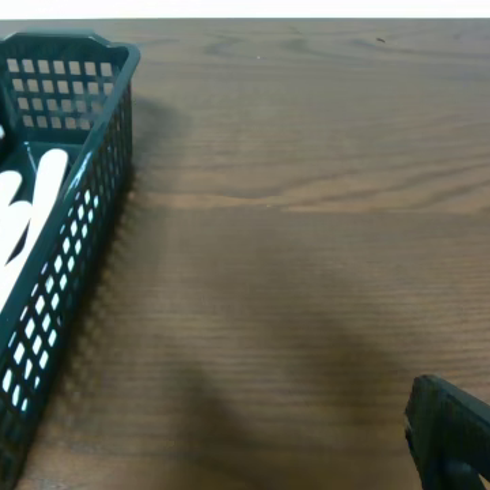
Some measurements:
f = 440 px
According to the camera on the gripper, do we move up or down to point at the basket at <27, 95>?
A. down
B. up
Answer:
B.
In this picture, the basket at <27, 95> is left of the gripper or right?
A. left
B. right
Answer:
A.
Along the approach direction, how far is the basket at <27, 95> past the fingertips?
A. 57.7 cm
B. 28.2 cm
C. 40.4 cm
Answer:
B.
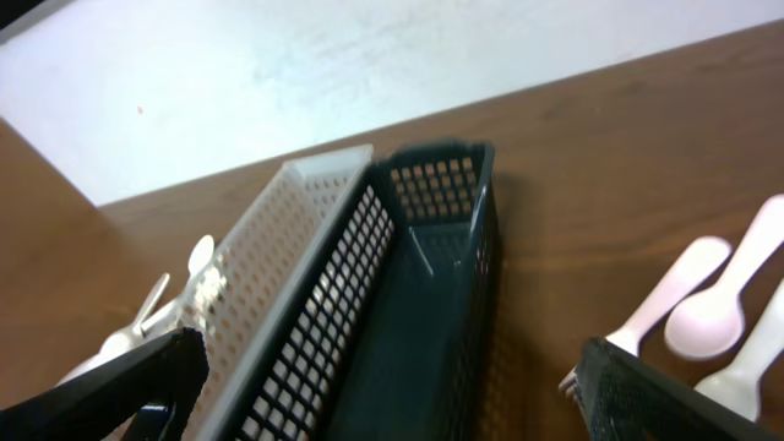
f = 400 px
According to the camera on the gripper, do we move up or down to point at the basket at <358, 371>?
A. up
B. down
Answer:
B.
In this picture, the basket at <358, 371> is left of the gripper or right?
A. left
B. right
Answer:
A.
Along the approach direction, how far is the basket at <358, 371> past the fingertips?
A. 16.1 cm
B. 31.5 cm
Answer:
A.
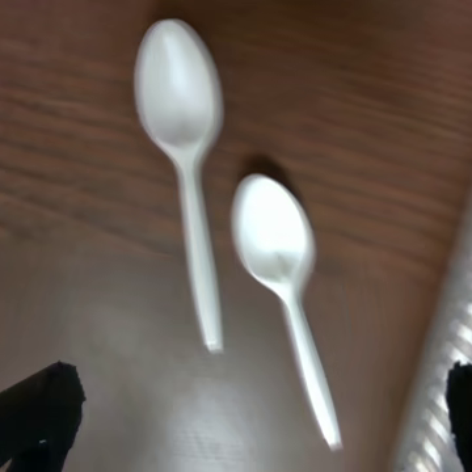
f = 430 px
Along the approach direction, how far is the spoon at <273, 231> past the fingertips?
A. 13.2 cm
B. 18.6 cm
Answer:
A.
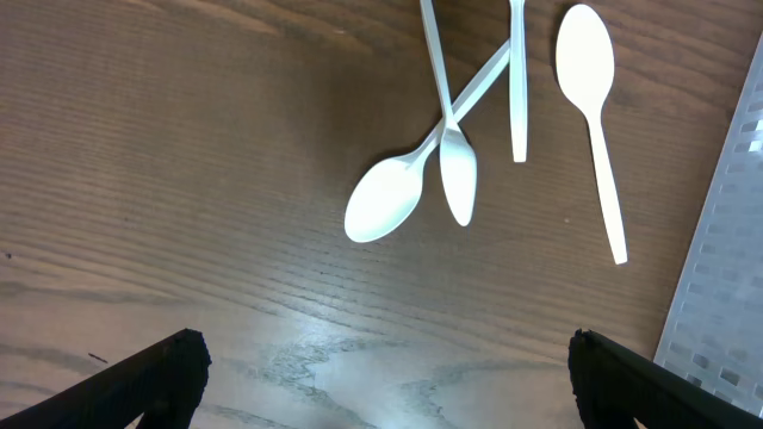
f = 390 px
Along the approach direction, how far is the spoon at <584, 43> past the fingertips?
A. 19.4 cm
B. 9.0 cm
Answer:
A.
